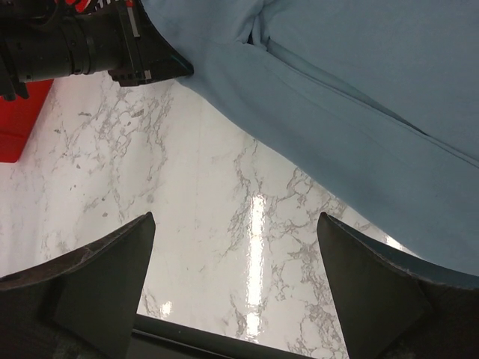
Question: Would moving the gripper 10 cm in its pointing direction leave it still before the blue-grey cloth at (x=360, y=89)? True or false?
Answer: true

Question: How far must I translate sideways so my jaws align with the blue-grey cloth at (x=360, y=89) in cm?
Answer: right 14.0 cm

